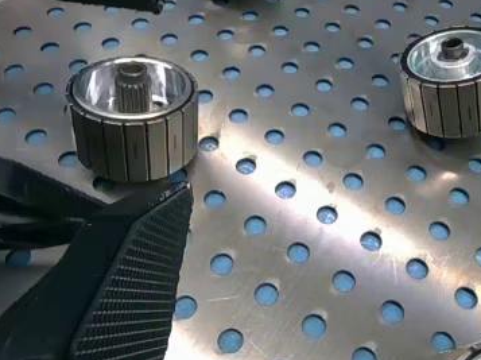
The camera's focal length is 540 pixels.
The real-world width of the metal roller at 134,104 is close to 3.6 cm.
